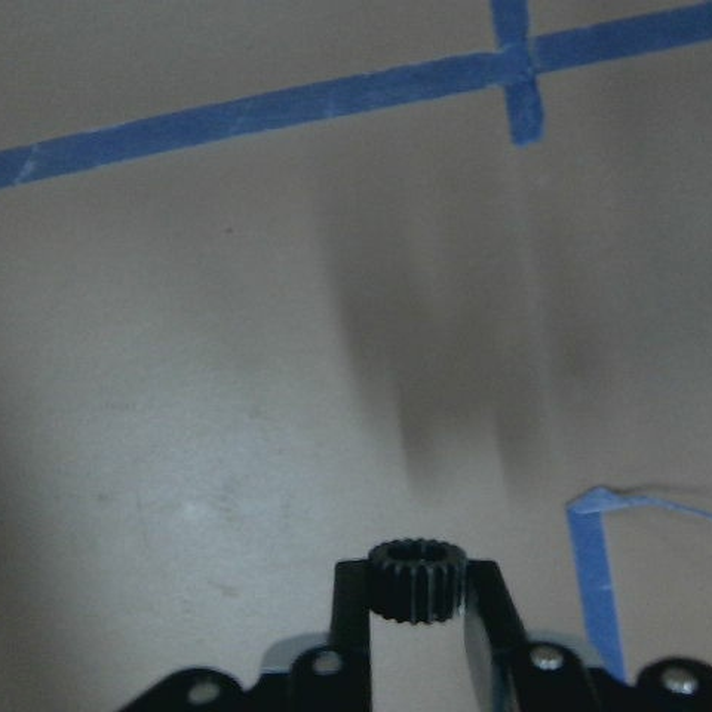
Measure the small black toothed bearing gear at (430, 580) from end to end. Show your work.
Real size ≈ 2.1 cm
Opposite edges: (370, 580), (465, 580)
Size in the image = 465 − 370 = 95 px
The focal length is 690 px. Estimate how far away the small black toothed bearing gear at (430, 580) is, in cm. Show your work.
Distance from the camera = focal length × real size / size in the image = 690 × 2.1 / 95 = 15.3 cm
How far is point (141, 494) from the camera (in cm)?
20.8
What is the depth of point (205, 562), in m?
0.210
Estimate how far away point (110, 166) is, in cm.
19.5
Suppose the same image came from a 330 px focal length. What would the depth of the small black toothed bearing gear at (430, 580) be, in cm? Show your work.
Distance from the camera = focal length × real size / size in the image = 330 × 2.1 / 95 = 7.3 cm
